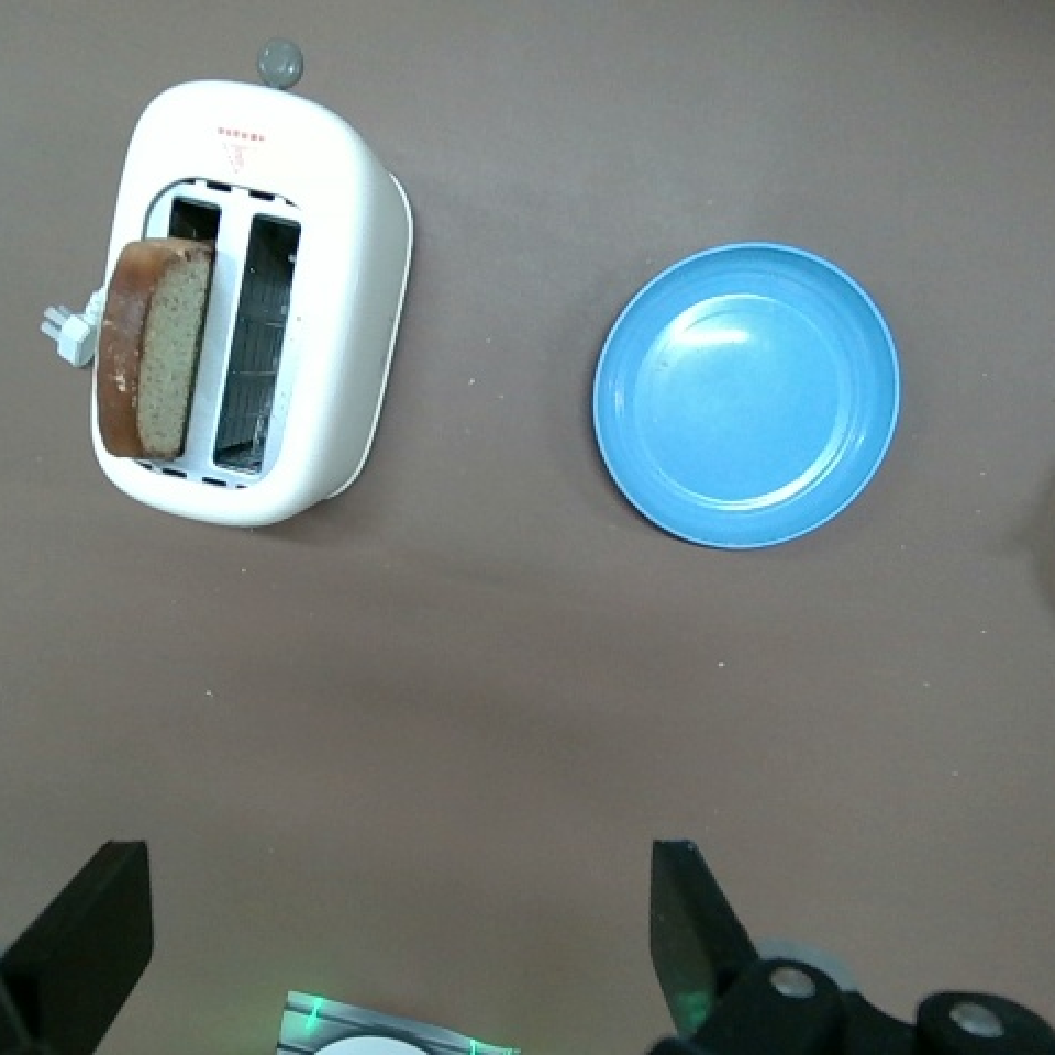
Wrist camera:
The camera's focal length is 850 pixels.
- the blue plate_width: 19.9 cm
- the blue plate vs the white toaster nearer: the white toaster
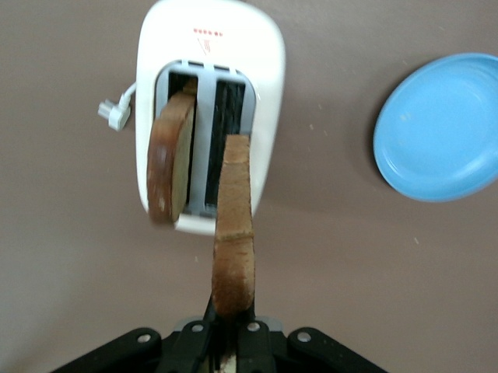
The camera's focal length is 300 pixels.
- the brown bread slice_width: 1.6 cm
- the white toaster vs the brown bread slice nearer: the brown bread slice
